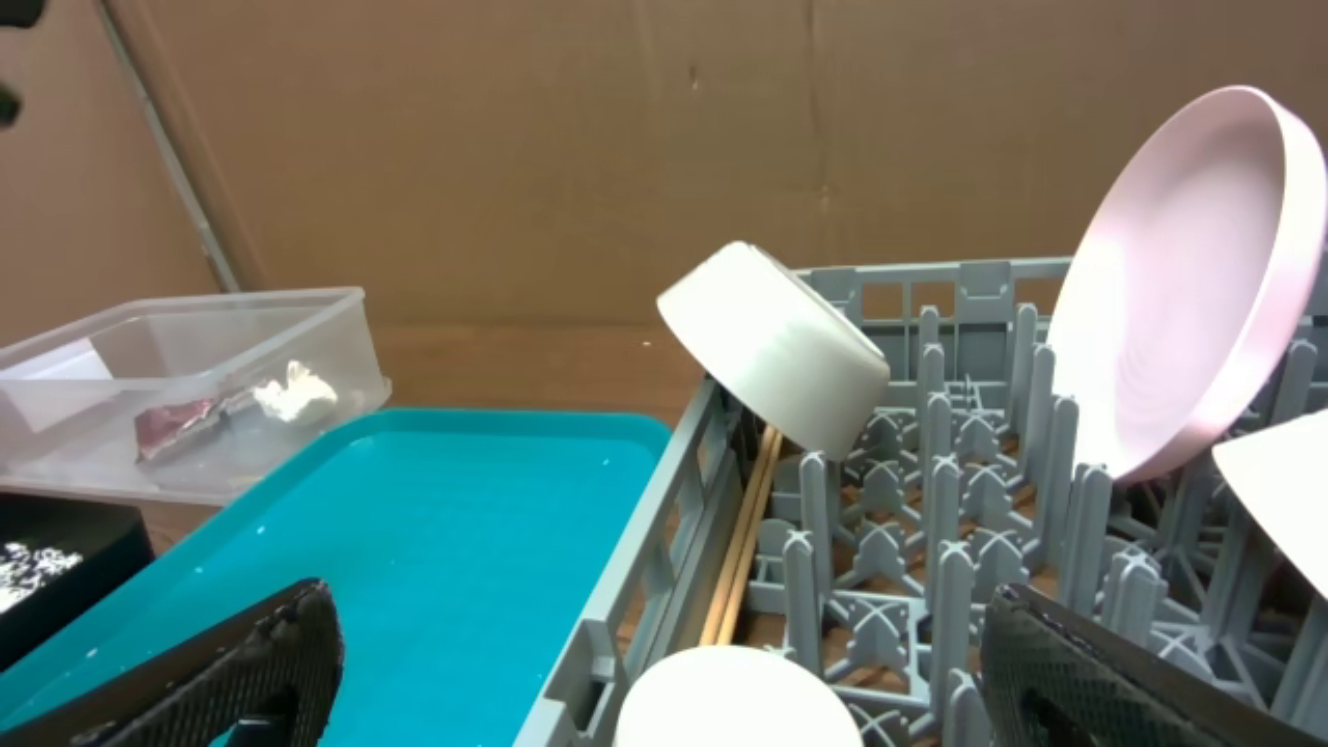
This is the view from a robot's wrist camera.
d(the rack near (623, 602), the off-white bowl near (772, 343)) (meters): 0.116
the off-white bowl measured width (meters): 0.058
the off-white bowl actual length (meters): 0.103
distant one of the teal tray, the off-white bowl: teal tray
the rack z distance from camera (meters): 0.226
